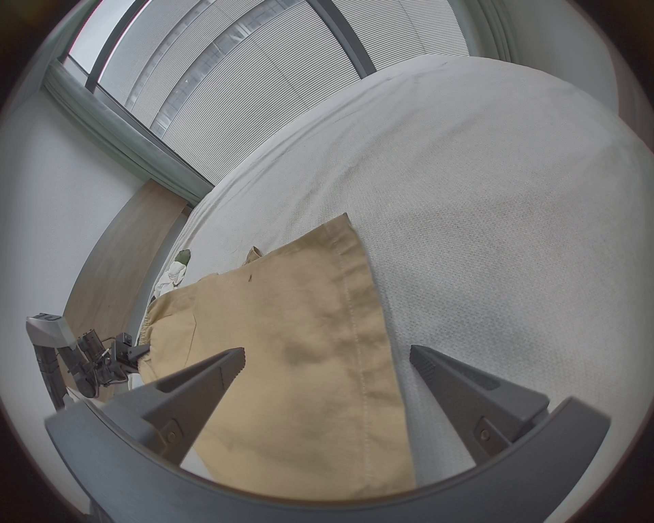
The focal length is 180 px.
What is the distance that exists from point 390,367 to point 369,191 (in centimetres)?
15.9

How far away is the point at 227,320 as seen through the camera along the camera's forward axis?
18.0cm

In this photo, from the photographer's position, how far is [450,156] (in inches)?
5.38

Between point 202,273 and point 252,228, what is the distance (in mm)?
193

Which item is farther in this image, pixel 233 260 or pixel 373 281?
pixel 233 260

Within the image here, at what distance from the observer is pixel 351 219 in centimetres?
16.7

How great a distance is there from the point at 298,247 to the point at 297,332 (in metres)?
0.08

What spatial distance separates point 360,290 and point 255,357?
0.350 ft

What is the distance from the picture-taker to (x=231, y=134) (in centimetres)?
93.0

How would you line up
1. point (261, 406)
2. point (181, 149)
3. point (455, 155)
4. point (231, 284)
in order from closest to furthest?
point (261, 406)
point (455, 155)
point (231, 284)
point (181, 149)

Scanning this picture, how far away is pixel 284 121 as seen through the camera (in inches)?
35.76

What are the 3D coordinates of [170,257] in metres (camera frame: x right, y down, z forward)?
(-0.930, -0.031, 0.836)

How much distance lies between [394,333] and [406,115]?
31.8 cm

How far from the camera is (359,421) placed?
0.08 metres

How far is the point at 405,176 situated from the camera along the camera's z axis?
156 millimetres

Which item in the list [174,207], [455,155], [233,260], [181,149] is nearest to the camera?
[455,155]

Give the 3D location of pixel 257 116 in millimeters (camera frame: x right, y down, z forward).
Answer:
(-433, -911, 866)

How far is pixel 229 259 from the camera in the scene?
0.30 meters

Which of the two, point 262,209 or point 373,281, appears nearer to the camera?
point 373,281

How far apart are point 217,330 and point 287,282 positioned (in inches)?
4.63

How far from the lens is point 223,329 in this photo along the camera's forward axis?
0.586 ft

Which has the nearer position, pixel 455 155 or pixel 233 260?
pixel 455 155

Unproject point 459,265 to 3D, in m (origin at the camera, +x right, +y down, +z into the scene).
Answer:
(0.084, 0.002, 0.095)
